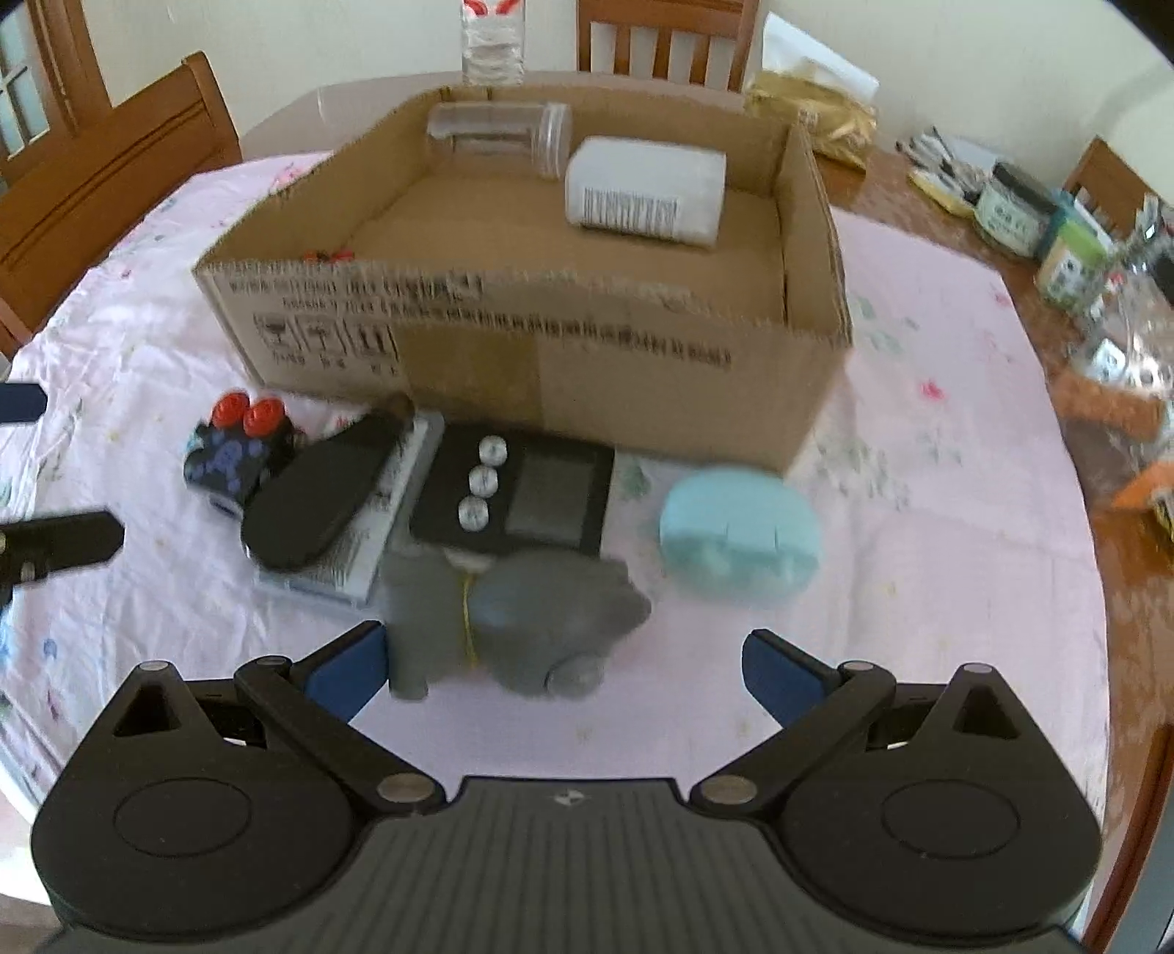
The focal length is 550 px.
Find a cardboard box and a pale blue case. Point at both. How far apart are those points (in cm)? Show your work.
Cardboard box: at (557, 353), depth ~ 17.4 cm
Pale blue case: at (736, 547), depth ~ 17.4 cm
Difference across the image ~ 8.6 cm
Depth difference = 17.4 - 17.4 = 0.0 cm
Distance = sqrt(difference across the image**2 + depth difference**2) = sqrt(8.6**2 + 0.0**2) = 8.6 cm
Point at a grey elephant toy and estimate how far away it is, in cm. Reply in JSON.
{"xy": [529, 624], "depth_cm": 12.4}
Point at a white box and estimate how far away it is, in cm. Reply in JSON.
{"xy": [645, 190], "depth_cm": 24.7}
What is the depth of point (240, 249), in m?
0.194
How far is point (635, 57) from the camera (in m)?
0.897
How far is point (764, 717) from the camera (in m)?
0.164
